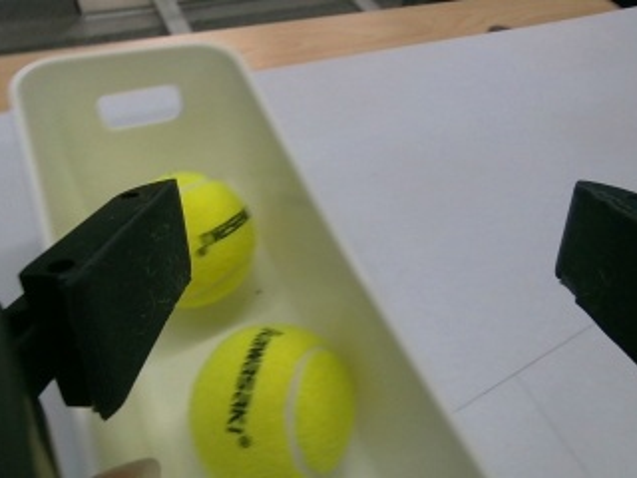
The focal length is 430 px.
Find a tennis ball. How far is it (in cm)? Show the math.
Pixel: (271, 413)
Edge pixels: (192, 401), (353, 401)
Apparent span = 353 - 192 = 161 px
Real span ≈ 6.4 cm
Distance = focal length * real span / apparent span = 430 * 6.4 / 161 = 17.1 cm
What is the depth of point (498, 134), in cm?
37.0
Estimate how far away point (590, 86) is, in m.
0.448
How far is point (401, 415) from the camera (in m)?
0.161
